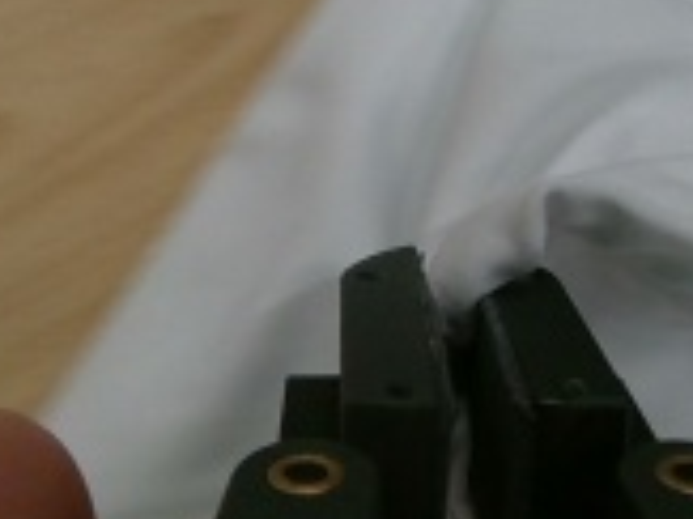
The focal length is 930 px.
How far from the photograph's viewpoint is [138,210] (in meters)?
0.16

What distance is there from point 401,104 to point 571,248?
6.1 centimetres

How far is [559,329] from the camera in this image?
8.7 centimetres

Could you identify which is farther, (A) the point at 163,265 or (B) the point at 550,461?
(A) the point at 163,265

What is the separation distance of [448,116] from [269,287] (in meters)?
0.05

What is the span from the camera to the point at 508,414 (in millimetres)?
79

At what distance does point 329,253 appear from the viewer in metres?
0.14

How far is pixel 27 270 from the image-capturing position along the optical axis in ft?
0.51

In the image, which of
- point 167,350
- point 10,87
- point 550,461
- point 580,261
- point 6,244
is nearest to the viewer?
point 550,461

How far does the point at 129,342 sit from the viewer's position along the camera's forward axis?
143mm

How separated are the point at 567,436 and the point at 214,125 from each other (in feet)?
0.38

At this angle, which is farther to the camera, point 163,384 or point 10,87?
point 10,87

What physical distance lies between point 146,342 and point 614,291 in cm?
6.9

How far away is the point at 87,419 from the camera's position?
0.13 m

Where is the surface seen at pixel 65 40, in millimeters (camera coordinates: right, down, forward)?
(-57, -44, 189)

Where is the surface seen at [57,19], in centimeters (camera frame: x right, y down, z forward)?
(-6.0, -5.0, 19.2)

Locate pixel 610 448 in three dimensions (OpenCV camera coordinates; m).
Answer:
(0.022, 0.015, 0.075)

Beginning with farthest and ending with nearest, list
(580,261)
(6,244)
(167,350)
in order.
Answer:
(6,244) > (167,350) > (580,261)

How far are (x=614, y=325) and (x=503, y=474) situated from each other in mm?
49

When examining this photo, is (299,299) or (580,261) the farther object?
(299,299)

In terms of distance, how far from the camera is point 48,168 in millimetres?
169

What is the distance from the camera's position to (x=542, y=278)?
0.10 meters
